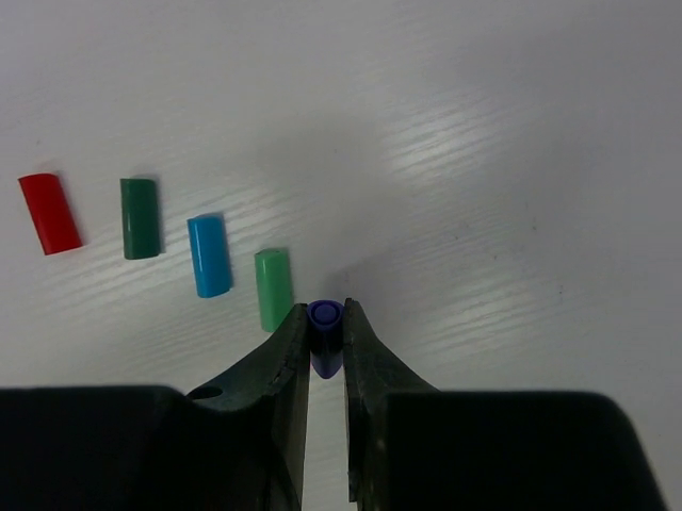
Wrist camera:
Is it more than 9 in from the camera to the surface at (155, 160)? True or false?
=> False
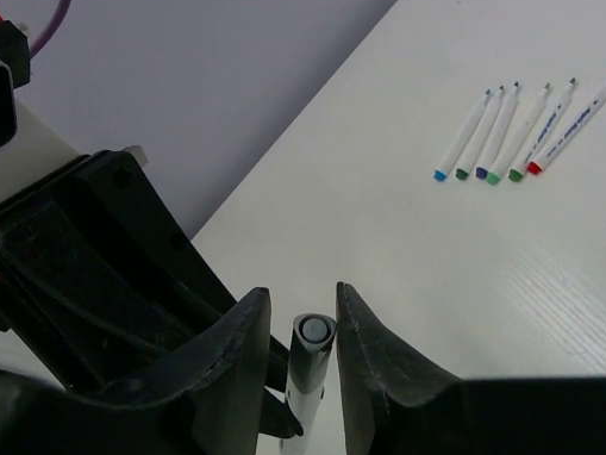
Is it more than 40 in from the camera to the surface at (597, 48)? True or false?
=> False
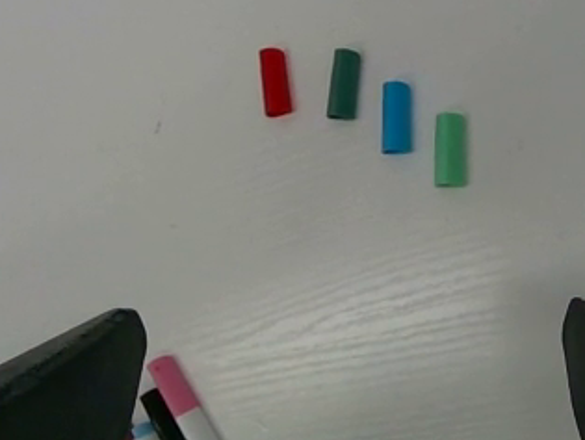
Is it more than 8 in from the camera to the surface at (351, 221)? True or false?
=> True
